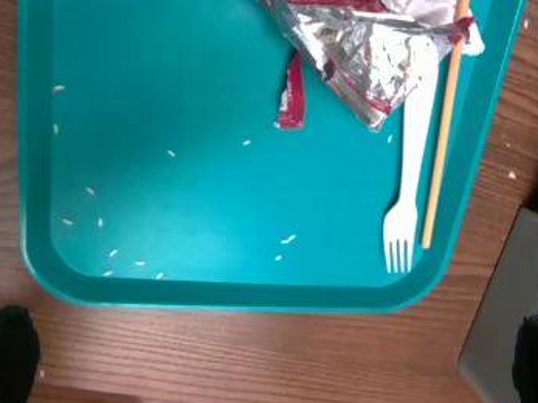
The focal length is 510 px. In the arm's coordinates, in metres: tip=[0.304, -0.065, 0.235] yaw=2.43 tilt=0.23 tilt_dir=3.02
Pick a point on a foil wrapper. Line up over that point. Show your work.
Foil wrapper: at (371, 48)
Where the gripper would land: (203, 89)
Gap right in the picture ≈ 0.097 m
Gap up in the picture ≈ 0.028 m
Picture right, in the arm's axes = (cos(yaw), sin(yaw)) = (cos(2.43), sin(2.43)) = (-0.757, 0.653)
Picture up, in the arm's axes = (-sin(yaw), cos(yaw)) = (-0.653, -0.757)
Move = gap right × picture right + gap up × picture up = 0.097 × (-0.757, 0.653) + 0.028 × (-0.653, -0.757) = (-0.092, 0.042) m
Goal = tip + move = (0.304, -0.065) + (-0.092, 0.042) = (0.212, -0.023) m
Length of the move = √((-0.092)² + 0.042²) = 0.101 m
Already lined up (within 0.02 m)? 0.101 ≥ 0.02, so no
